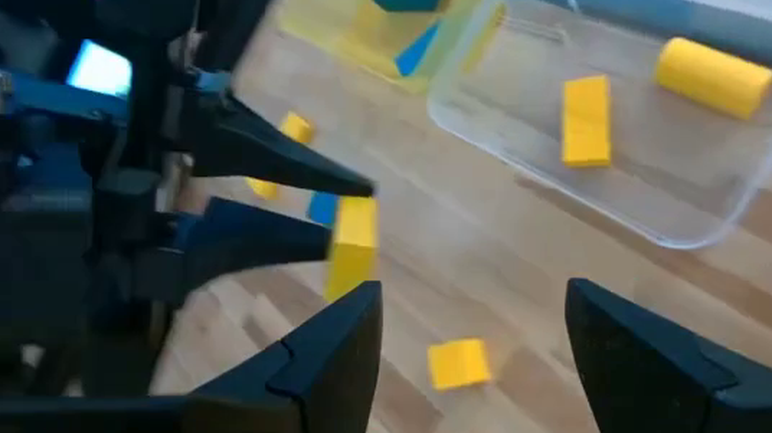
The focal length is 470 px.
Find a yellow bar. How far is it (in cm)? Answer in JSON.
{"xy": [700, 72], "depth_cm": 28.3}
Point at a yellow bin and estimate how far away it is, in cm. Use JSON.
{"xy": [329, 15], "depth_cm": 51.9}
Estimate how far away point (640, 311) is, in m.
0.086
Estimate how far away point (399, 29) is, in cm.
45.8
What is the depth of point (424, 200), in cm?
40.5
